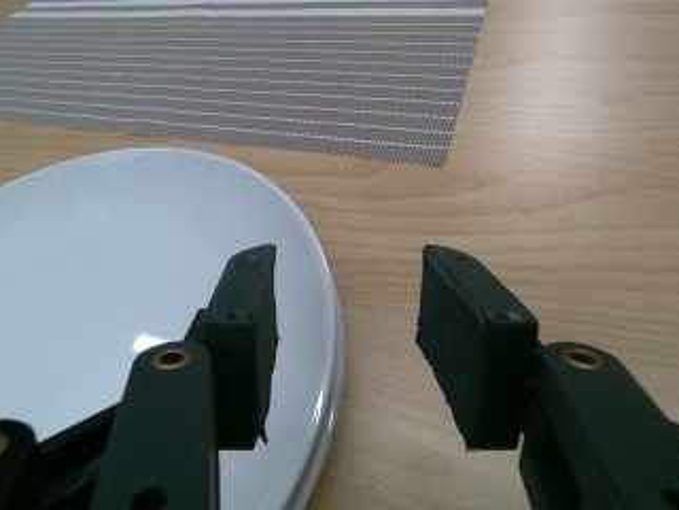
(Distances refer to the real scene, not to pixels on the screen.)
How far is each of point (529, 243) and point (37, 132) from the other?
0.303 m

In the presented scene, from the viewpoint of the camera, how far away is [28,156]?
27.6 cm

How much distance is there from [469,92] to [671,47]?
0.110 metres

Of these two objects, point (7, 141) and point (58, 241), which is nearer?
point (58, 241)

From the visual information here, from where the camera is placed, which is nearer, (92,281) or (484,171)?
(92,281)

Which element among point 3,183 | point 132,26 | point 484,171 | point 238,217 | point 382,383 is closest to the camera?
point 382,383

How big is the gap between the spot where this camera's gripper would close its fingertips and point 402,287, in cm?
7.4

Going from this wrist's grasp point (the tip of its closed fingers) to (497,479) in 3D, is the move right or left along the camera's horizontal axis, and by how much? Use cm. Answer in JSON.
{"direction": "right", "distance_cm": 4.4}

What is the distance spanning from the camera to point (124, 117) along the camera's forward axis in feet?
0.943

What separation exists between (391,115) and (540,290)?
0.414ft

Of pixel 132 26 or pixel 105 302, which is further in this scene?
pixel 132 26

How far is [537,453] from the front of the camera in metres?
0.069

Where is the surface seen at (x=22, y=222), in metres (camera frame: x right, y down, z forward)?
(-0.147, -0.015, 0.204)

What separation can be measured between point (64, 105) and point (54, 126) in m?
0.026

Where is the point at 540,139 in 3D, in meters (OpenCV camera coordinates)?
(0.095, -0.055, 0.226)

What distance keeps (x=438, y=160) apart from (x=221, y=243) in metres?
0.110

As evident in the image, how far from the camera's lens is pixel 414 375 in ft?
0.525

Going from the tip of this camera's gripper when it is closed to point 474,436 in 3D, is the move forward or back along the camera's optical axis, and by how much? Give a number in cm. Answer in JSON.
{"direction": "back", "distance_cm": 3.5}

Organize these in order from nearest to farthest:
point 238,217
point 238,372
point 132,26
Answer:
point 238,372
point 238,217
point 132,26

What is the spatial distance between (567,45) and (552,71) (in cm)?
2.8

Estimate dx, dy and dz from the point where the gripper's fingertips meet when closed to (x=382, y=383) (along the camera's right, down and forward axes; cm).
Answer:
(1.3, 3.8, 4.7)

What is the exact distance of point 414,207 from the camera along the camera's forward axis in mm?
209

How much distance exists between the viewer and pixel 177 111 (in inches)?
11.18

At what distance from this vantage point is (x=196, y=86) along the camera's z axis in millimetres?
301

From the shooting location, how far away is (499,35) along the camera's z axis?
29.1 cm

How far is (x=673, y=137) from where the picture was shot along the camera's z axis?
216 millimetres

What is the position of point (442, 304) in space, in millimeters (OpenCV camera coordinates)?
(19, 9, 88)
